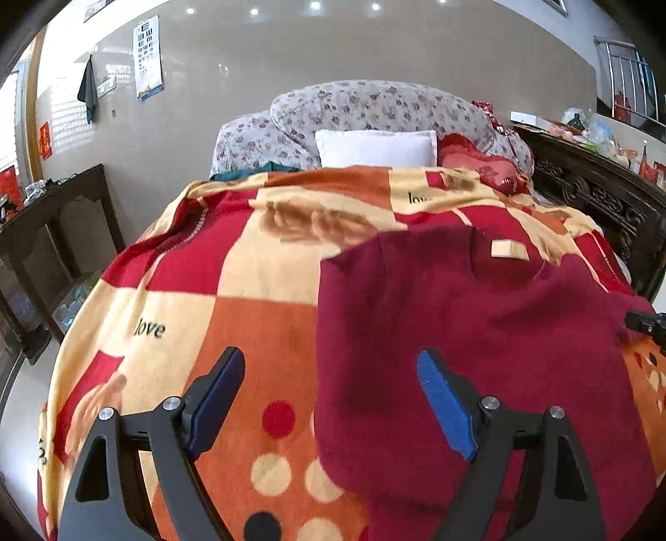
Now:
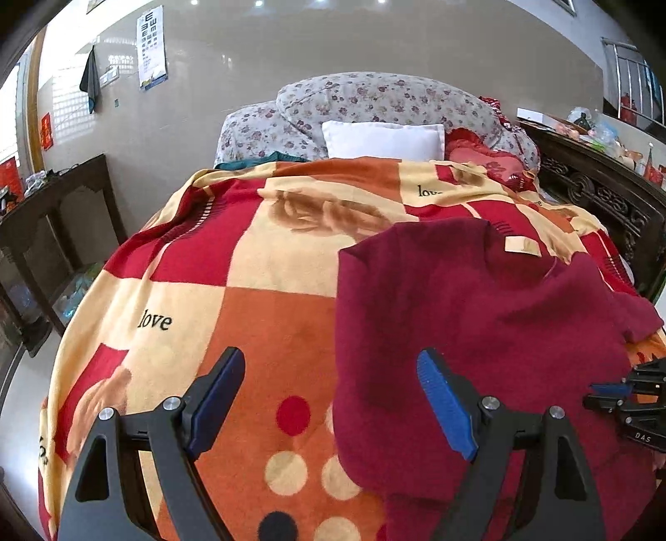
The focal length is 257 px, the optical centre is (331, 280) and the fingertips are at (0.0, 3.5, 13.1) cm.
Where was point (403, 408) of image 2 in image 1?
[388, 412]
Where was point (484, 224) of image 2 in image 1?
[469, 230]
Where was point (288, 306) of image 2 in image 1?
[276, 313]
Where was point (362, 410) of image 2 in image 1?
[344, 414]
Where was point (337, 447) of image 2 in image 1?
[319, 450]
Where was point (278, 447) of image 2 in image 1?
[263, 449]
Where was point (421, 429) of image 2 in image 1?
[404, 432]
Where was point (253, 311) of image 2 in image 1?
[242, 319]
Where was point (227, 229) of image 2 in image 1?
[219, 240]
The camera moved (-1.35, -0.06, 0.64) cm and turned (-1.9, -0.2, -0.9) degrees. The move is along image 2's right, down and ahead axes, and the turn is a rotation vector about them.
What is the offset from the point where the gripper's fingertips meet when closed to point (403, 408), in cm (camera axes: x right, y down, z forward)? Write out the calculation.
In image 1: (388, 412)
Lens distortion: too large to triangulate
Depth ≈ 17.1 cm
Right of the camera ≈ 5.4 cm
Down from the camera ≈ 9.7 cm
From the fingertips = (right, down, depth) − fingertips = (5.4, 9.7, 17.1) − (0.0, 3.5, 13.1) = (5.4, 6.2, 4.0) cm
Between the fingers? no
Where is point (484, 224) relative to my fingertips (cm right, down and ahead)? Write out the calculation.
In image 1: (469, 230)
Lens distortion: too large to triangulate
Depth ≈ 24.9 cm
Right of the camera ≈ 17.3 cm
Down from the camera ≈ -6.3 cm
From the fingertips = (right, down, depth) − fingertips = (17.3, -6.3, 24.9) − (0.0, 3.5, 13.1) = (17.3, -9.8, 11.8) cm
Between the fingers? no
